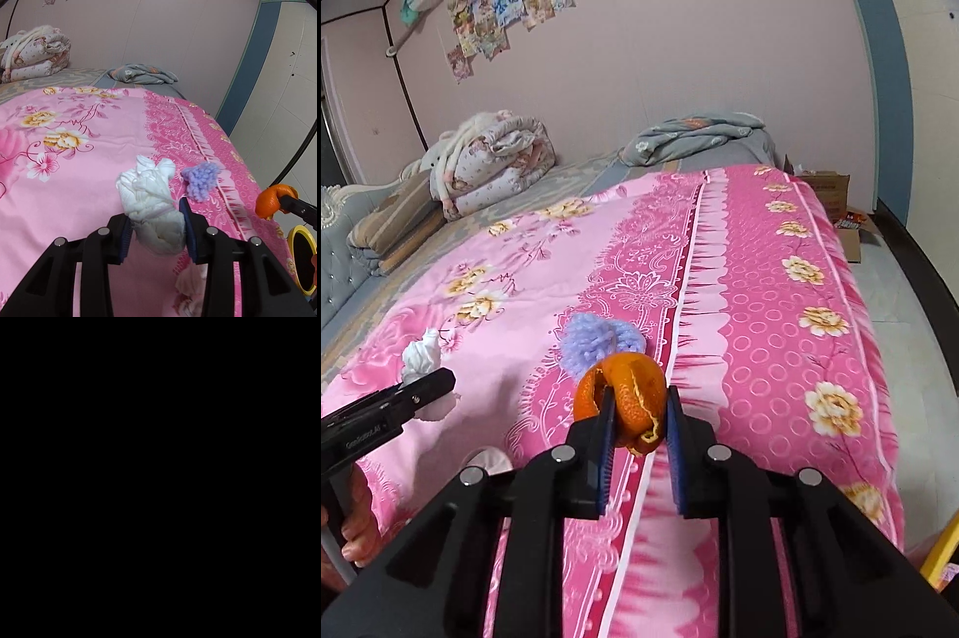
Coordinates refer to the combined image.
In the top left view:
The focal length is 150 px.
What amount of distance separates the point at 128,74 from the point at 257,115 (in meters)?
1.083

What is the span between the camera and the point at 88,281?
0.039 meters

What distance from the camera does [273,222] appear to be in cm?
23.7

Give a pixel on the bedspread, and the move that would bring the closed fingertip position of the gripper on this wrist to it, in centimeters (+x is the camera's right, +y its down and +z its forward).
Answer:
(64, 195), offset (-13.0, 0.9, 4.7)

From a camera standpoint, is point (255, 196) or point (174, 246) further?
point (255, 196)

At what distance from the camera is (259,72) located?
3.248 feet

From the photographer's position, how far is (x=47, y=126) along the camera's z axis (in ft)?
0.889

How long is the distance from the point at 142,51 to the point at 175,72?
412mm

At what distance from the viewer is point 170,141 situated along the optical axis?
1.145 feet

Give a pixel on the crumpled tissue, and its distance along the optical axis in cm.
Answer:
[154,207], 9.0 cm

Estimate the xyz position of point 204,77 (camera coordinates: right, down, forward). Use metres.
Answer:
(0.504, -0.891, 1.406)

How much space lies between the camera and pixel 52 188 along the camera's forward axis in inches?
6.93

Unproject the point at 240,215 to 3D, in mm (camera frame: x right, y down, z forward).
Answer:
(149, 102, 227)

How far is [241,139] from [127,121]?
1242mm

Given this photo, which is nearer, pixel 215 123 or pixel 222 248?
pixel 222 248

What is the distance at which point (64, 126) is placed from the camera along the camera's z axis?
290 millimetres

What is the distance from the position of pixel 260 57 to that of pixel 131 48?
1274 mm

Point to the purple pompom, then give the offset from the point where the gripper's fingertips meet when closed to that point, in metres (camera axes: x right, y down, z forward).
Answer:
(200, 181), offset (0.063, -0.007, 0.086)

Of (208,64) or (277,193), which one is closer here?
(277,193)

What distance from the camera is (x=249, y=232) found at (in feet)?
0.661
